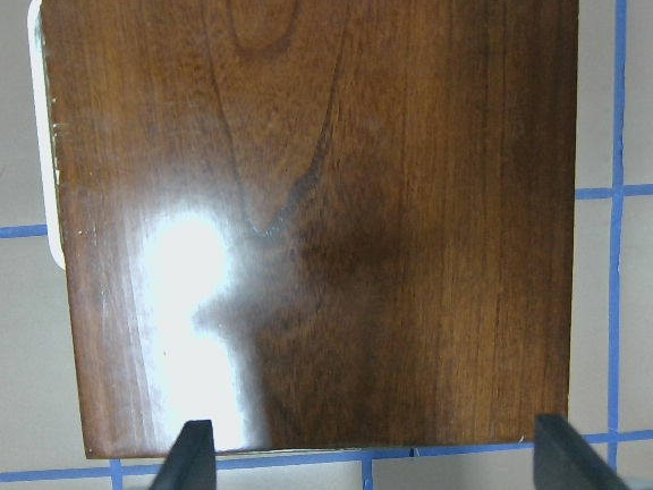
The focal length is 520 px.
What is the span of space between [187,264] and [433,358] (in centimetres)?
13.3

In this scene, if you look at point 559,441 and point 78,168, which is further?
point 78,168

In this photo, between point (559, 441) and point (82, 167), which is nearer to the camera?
point (559, 441)

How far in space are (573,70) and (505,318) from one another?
0.412 ft

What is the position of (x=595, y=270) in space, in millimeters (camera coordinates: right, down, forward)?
(255, 24, 494)

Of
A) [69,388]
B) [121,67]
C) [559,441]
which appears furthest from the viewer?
[69,388]

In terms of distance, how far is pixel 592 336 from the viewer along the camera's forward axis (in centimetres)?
50.3

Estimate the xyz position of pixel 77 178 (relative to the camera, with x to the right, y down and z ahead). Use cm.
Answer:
(-11.9, -3.2, 25.2)

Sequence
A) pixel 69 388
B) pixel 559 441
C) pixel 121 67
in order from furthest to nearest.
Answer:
pixel 69 388
pixel 121 67
pixel 559 441

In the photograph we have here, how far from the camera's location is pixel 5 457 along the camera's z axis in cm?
50.7

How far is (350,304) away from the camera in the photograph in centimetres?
26.4

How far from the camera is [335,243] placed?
0.850 ft

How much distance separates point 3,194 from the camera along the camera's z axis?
475mm

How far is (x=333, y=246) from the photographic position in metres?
0.259

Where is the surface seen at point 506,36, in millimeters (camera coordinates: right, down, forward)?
(86, -99, 247)

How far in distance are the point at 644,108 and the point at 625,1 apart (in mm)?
96

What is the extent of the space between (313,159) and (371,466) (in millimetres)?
369

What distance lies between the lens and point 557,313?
26.7 centimetres

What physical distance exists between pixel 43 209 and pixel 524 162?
1.371ft

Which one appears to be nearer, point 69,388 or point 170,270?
point 170,270

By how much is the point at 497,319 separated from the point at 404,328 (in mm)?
48

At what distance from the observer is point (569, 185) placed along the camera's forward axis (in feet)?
0.847

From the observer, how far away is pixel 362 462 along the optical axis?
511mm
